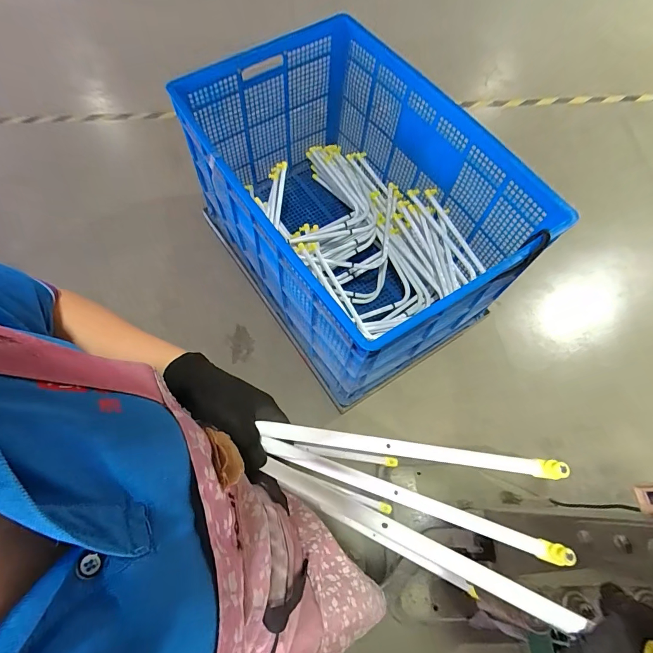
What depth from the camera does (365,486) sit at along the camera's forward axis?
40.2 cm

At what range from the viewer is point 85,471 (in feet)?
0.58

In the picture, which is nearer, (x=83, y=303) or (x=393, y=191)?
(x=83, y=303)

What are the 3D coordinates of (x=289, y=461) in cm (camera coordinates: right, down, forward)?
(-4.1, 14.5, 39.1)

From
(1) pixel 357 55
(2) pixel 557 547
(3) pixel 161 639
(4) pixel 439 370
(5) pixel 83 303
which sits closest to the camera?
(3) pixel 161 639

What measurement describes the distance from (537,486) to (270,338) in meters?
1.18

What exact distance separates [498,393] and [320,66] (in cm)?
139.9

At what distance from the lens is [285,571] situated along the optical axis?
1.380 feet

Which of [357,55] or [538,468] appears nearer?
[538,468]

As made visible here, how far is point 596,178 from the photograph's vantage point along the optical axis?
2019 millimetres

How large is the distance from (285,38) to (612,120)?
1824 millimetres

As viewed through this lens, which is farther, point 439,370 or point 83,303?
point 439,370

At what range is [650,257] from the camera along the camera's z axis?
1.90 m

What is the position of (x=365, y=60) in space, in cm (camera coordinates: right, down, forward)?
(12.0, -85.7, 128.7)

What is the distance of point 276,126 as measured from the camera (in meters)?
1.56

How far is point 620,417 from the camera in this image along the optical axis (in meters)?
1.49

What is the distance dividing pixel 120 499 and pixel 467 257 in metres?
1.40

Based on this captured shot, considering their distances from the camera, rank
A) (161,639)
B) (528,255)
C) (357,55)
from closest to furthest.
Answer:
(161,639)
(528,255)
(357,55)

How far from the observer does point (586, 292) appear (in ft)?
5.85

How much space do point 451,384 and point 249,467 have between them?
4.353ft

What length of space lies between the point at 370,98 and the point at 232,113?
1.635 feet

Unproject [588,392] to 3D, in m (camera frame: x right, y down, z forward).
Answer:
(1.016, 0.263, 1.530)

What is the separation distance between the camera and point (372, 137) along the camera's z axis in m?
1.56
